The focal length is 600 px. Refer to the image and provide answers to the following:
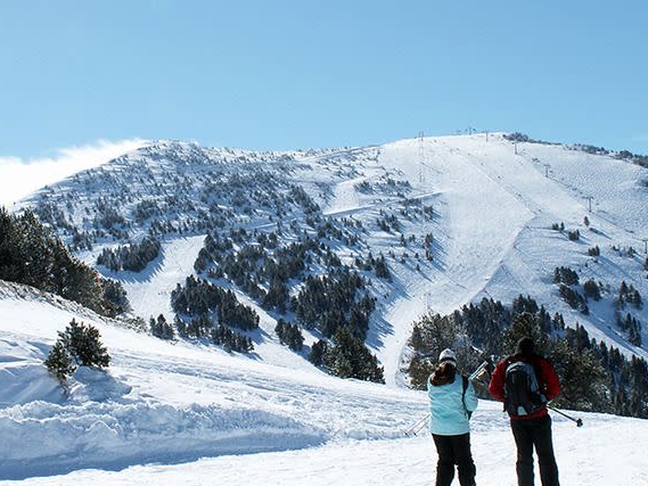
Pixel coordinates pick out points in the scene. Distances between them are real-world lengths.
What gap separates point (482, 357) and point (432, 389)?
58181mm

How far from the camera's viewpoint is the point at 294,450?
13.5 meters

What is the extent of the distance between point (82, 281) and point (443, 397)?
1628 inches

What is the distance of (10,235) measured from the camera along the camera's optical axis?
122 ft

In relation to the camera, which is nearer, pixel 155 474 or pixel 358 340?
pixel 155 474

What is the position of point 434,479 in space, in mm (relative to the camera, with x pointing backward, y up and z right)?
(-9566, -3754, 1749)

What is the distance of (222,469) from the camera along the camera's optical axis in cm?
1123

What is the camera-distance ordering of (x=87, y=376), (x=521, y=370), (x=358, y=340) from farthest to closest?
(x=358, y=340)
(x=87, y=376)
(x=521, y=370)

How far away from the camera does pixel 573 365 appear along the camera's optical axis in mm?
38030

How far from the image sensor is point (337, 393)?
18.9 m

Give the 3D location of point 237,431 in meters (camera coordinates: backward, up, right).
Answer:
(-13.35, -4.22, -1.93)

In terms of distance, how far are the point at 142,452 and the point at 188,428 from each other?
122cm

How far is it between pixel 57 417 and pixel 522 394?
9057 millimetres

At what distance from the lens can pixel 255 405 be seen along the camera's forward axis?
14.9m

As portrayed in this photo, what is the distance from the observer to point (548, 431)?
7128 mm

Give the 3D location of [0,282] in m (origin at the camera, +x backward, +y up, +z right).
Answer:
(-27.17, -1.83, -14.87)

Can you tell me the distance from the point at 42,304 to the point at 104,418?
17549 millimetres

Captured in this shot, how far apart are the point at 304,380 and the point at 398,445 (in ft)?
21.6

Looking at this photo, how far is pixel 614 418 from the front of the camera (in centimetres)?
2255

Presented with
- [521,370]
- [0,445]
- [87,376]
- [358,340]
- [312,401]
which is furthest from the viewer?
[358,340]

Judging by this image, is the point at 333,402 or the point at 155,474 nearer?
the point at 155,474

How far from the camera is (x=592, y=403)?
42.1 meters

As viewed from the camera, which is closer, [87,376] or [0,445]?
[0,445]
